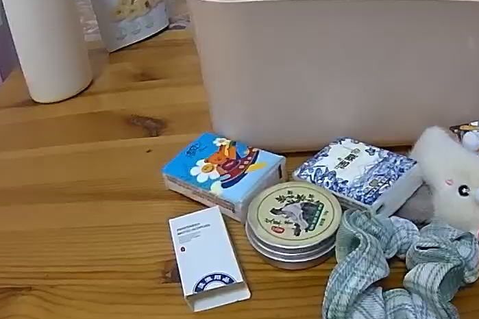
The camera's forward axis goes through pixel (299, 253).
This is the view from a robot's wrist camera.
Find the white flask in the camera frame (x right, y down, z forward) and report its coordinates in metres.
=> (-0.207, -0.187, 0.351)
